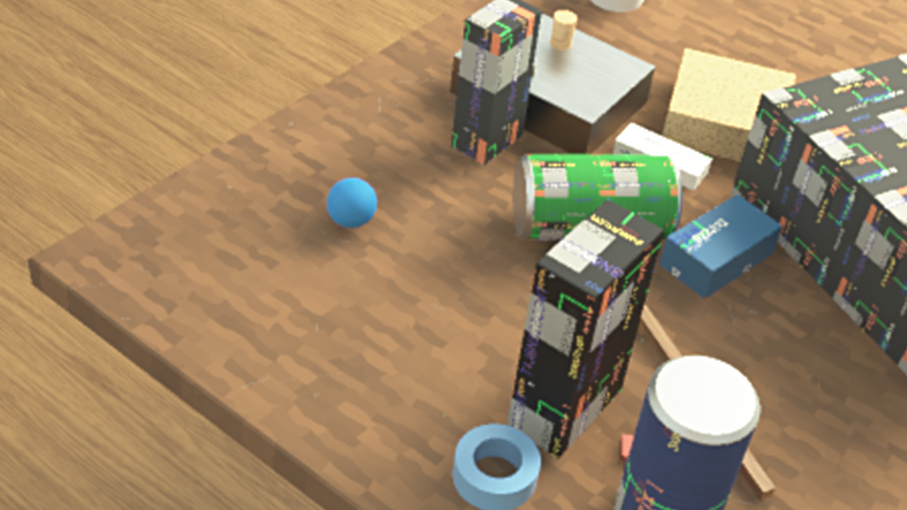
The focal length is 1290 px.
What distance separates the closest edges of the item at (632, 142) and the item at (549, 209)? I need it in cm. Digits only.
4
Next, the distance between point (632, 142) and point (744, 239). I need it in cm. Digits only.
15
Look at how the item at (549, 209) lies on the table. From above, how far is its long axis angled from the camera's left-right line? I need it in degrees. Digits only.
6
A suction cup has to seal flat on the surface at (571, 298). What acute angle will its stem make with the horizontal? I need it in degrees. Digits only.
1
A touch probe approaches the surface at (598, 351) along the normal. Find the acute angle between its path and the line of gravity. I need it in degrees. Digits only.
90
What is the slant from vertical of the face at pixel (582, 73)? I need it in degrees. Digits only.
90
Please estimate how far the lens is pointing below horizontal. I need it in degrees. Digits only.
44
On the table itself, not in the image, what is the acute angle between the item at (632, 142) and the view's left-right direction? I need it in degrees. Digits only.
32
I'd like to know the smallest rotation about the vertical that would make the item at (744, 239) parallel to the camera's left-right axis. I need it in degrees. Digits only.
41
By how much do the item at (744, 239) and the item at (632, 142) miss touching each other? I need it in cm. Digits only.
4
